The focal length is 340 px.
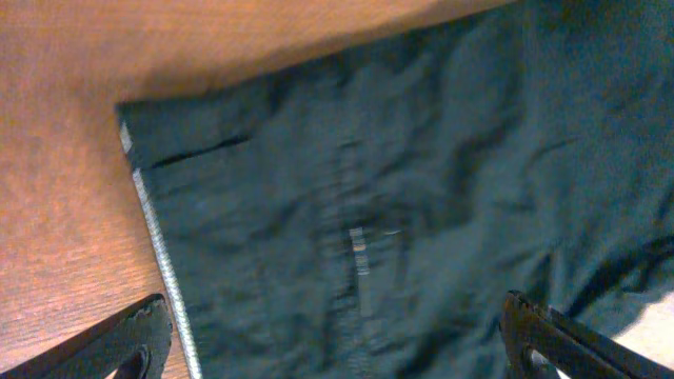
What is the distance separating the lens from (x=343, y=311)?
0.742ft

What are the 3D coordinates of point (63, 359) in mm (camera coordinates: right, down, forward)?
(-50, 31, 61)

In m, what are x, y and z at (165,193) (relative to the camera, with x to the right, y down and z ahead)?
(-0.098, 0.002, 0.192)

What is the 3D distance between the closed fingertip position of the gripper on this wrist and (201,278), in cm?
13.2

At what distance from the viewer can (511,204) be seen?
273mm

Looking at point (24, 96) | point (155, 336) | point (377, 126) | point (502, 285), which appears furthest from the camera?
point (502, 285)

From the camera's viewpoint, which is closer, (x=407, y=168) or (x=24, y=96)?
(x=24, y=96)

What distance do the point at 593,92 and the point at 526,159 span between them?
0.340ft

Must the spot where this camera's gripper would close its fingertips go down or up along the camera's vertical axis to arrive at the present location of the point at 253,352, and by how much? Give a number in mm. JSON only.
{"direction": "down", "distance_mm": 66}

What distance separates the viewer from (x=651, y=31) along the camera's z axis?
32.1 cm

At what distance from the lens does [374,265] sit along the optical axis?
0.233 meters

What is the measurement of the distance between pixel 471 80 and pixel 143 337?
263 millimetres

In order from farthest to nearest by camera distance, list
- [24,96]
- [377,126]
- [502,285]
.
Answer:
[502,285], [377,126], [24,96]

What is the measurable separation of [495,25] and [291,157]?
0.641ft

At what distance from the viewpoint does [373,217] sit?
235 mm

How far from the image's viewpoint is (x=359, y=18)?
0.762 feet

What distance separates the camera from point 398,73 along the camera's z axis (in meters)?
0.240

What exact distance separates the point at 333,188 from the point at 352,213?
0.069 ft

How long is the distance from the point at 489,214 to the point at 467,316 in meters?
0.080

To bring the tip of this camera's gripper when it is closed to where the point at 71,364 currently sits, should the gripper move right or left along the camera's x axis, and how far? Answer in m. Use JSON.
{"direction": "left", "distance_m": 0.048}

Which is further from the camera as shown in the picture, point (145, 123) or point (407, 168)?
point (407, 168)

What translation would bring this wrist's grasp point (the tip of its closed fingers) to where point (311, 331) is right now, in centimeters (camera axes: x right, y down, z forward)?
(-1.7, 5.7, 12.5)

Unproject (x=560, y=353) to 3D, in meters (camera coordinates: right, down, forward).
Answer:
(0.046, 0.034, 0.070)

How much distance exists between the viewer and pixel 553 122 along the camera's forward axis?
28.9 centimetres

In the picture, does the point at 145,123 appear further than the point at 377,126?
No

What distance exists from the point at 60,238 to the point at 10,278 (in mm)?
29

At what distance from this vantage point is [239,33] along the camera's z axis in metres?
0.207
